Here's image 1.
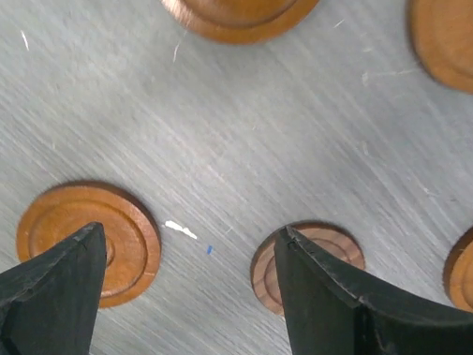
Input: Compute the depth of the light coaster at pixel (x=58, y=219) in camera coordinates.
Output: 28.7 centimetres
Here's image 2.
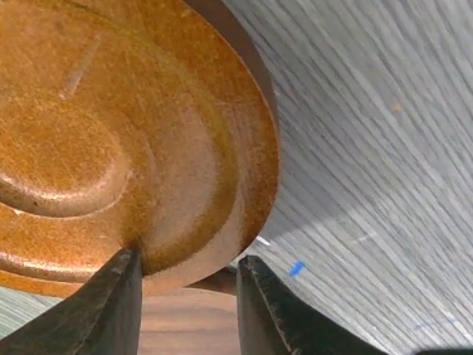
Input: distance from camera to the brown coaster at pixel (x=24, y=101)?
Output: 11.4 centimetres
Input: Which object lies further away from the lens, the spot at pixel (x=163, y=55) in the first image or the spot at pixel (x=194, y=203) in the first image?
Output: the spot at pixel (x=194, y=203) in the first image
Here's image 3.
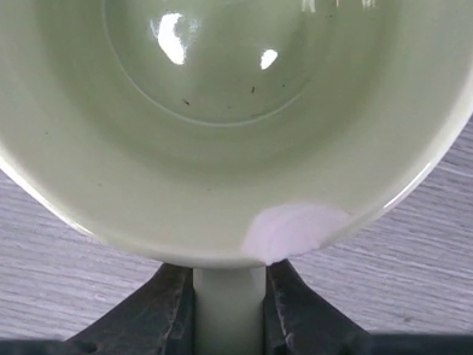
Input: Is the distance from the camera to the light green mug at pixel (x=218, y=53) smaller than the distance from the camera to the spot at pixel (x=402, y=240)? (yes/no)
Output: yes
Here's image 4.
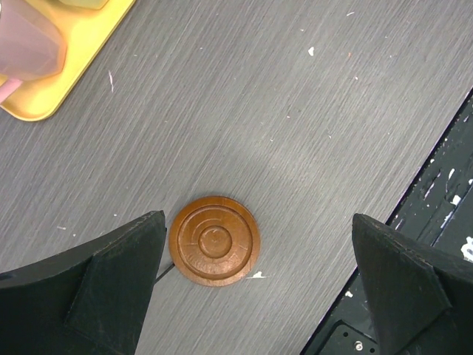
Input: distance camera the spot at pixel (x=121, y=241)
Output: 10.6 centimetres
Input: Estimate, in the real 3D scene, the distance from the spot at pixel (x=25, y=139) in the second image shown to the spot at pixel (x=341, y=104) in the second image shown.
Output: 7.1 centimetres
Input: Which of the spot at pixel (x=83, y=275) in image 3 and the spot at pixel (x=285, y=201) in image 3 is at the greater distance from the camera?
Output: the spot at pixel (x=83, y=275) in image 3
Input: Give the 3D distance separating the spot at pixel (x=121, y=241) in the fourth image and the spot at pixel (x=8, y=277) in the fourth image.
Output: 3.3 centimetres
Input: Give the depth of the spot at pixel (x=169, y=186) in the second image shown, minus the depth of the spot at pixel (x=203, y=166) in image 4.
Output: -26.2 centimetres
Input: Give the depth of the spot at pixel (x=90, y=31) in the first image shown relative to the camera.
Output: 24.7 centimetres
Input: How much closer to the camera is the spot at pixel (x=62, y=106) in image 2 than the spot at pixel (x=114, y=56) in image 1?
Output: 14.0 centimetres
